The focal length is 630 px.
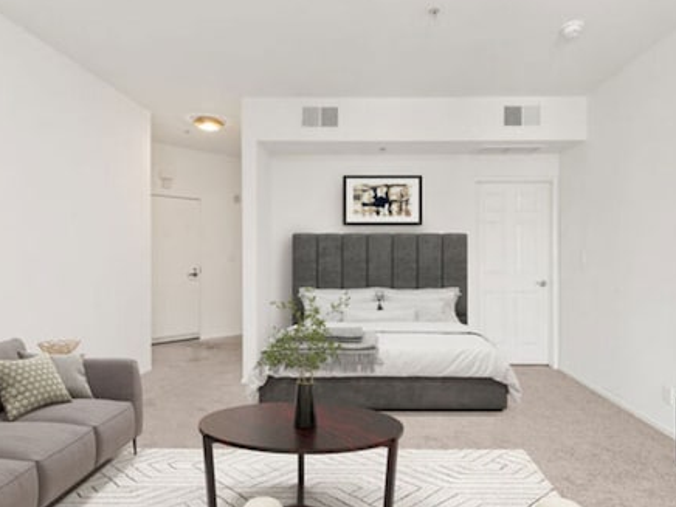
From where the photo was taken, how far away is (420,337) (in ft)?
16.6

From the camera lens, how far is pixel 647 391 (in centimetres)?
449

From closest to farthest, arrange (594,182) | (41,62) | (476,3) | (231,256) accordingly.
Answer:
(476,3) < (41,62) < (594,182) < (231,256)

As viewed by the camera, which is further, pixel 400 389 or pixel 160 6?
pixel 400 389

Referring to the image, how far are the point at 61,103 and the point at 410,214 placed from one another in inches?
136

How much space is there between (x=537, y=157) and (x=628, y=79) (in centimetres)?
184

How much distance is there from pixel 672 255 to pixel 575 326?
6.75 feet

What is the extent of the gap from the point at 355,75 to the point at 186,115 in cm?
221

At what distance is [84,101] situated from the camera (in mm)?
5106

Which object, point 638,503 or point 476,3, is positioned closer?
point 638,503

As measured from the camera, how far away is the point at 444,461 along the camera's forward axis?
3.67 m

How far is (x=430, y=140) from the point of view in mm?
5832

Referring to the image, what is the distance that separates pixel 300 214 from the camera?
266 inches

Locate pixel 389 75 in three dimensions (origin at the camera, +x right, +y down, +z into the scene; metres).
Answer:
(0.43, -1.45, 5.09)

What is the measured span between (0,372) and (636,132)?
4510 millimetres

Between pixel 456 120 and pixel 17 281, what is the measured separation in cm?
385

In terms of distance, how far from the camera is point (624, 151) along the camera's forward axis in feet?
16.2

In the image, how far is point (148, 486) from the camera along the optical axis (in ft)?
10.8

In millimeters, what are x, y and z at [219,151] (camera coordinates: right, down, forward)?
(-1602, -1389, 8586)

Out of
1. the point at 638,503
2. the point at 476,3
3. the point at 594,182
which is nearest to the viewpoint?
the point at 638,503

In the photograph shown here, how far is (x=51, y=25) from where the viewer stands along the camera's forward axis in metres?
4.18

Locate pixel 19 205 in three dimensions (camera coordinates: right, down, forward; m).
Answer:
(-2.12, -0.32, 4.27)

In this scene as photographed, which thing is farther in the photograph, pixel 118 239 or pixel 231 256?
pixel 231 256
